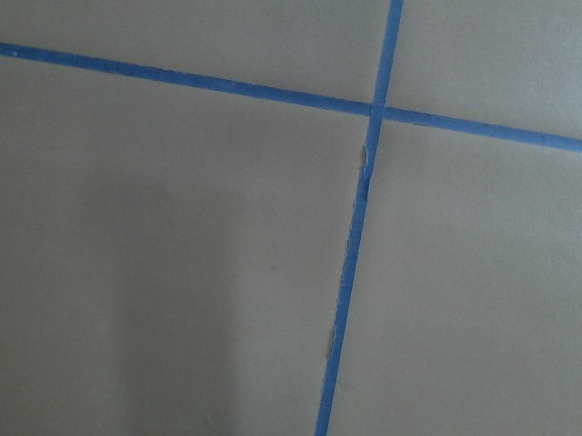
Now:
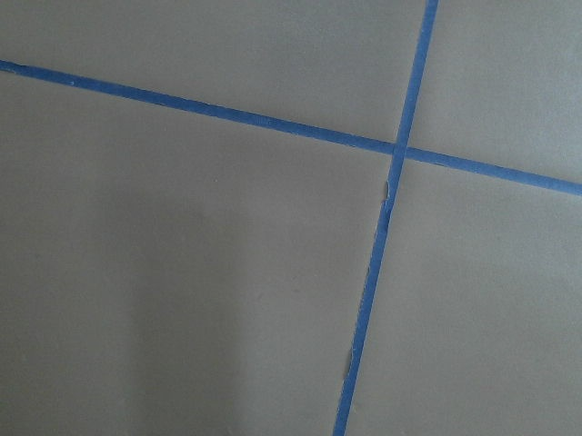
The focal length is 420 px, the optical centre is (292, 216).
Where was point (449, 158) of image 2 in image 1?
[432, 117]
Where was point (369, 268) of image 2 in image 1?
[349, 240]
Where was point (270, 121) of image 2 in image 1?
[234, 85]
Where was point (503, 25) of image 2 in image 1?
out of view
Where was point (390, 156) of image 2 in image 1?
[367, 118]
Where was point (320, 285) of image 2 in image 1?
[297, 261]
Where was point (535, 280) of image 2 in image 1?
[528, 245]
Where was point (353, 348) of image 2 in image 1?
[335, 326]
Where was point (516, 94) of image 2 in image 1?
[504, 43]
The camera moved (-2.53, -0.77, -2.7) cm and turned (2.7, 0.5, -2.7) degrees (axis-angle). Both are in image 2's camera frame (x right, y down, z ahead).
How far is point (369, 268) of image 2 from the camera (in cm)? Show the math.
Match in image 1: (349, 240)
Lens distortion: small
With the camera's turn undone = (349, 240) rotated by (-2.7, -0.5, 2.7) degrees = (344, 262)
Disparity in x = 344 - 369 = -25 px
Pixels from centre = 344 - 292 = 52 px
Depth = (focal length × move right - pixels from centre × move ahead) / disparity = (420 × (-2.53) - 52 × (-2.7)) / (-25) = (-1062.6 - (-140.4)) / (-25) = -922.2 / (-25) = 36.9 cm
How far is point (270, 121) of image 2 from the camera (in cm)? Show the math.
Match in image 1: (234, 85)
Lens distortion: small
With the camera's turn undone = (234, 85) rotated by (-2.7, -0.5, 2.7) degrees = (237, 104)
Disparity in x = 237 - 270 = -33 px
Pixels from centre = 237 - 292 = -55 px
Depth = (focal length × move right - pixels from centre × move ahead) / disparity = (420 × (-2.53) - (-55) × (-2.7)) / (-33) = (-1062.6 - 148.5) / (-33) = -1211.1 / (-33) = 36.7 cm
